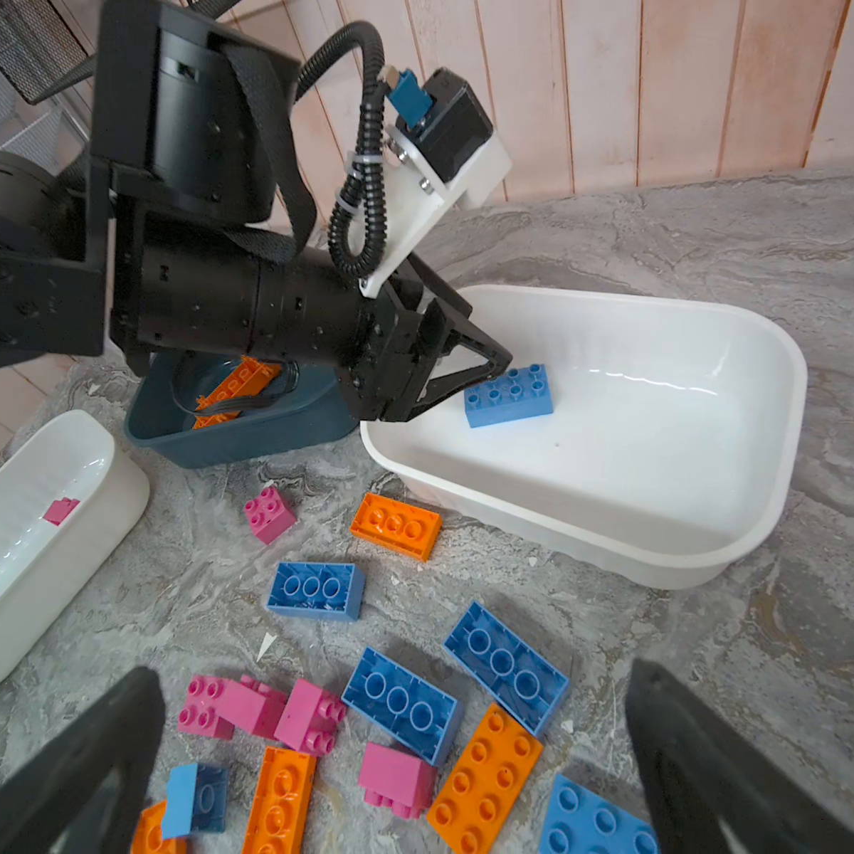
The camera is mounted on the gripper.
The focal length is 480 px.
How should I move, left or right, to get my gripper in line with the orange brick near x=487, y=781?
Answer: Right
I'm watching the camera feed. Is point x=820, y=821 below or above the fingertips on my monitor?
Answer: Below
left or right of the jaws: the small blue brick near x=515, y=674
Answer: Right
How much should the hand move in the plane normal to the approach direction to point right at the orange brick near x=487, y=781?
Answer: Right 5.2cm / down 17.9cm
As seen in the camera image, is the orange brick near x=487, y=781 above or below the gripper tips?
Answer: Below
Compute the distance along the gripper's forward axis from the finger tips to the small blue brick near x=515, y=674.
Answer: About 11.2cm
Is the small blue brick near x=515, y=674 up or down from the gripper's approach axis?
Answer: Down
